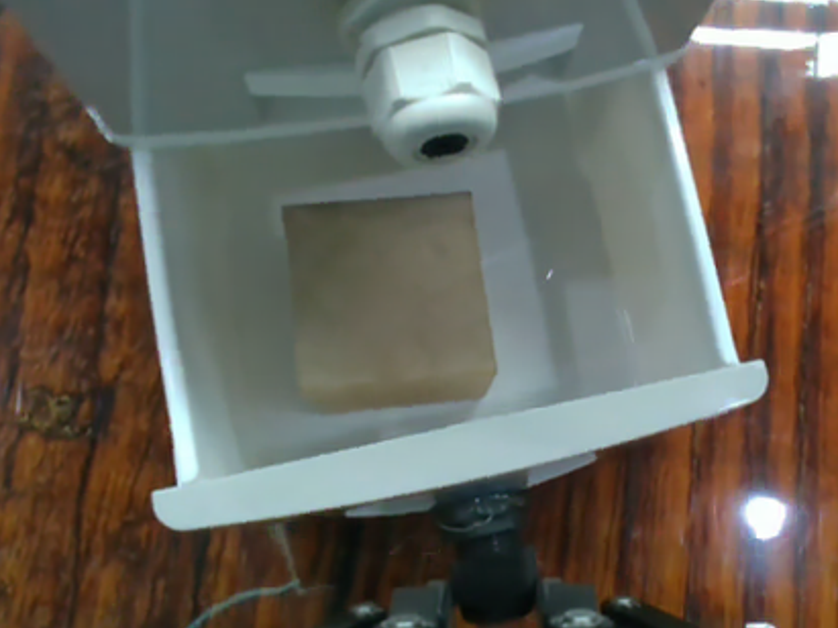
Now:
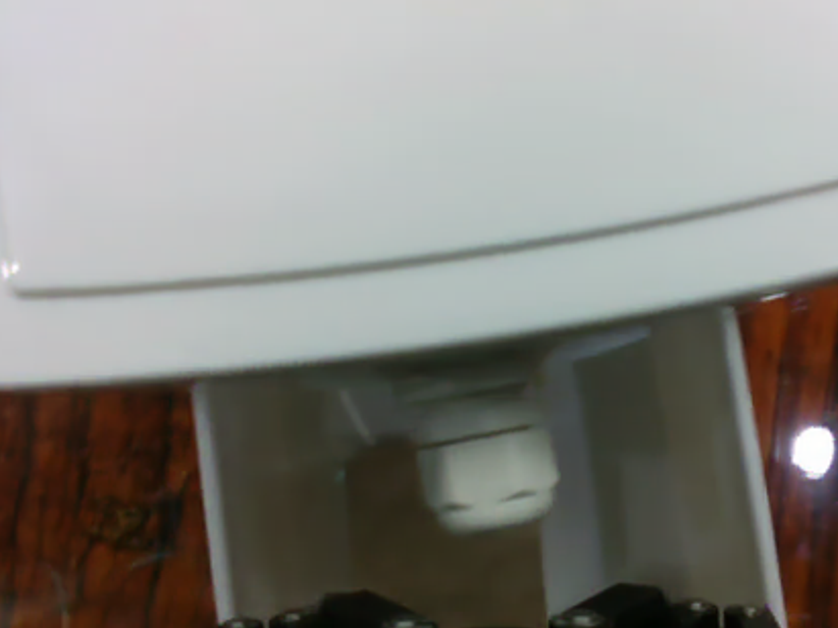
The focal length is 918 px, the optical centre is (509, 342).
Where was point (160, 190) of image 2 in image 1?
out of view
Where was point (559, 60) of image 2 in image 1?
out of view
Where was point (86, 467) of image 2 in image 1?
[15, 356]
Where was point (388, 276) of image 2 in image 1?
out of view
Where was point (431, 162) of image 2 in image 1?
out of view
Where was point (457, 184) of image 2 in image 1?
out of view
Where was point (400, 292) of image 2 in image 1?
out of view
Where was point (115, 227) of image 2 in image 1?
out of view
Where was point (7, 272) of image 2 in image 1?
out of view
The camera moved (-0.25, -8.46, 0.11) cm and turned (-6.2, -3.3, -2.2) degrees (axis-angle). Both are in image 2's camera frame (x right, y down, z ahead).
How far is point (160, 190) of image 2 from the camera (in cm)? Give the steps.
In image 1: out of view, so can't triangulate
Depth by eye ≈ 15.6 cm
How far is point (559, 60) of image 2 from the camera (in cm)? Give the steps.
In image 1: out of view, so can't triangulate
Depth by eye ≈ 16.2 cm
